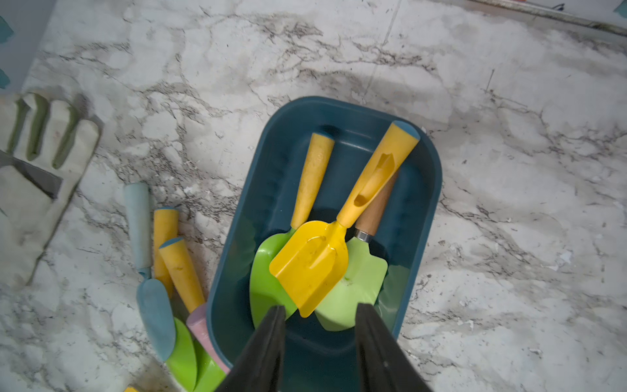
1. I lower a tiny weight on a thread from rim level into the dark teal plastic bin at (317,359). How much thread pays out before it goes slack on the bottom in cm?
6
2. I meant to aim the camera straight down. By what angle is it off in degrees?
10
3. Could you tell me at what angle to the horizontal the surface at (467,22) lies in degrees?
0
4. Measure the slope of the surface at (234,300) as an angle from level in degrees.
76
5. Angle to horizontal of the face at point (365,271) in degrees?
5
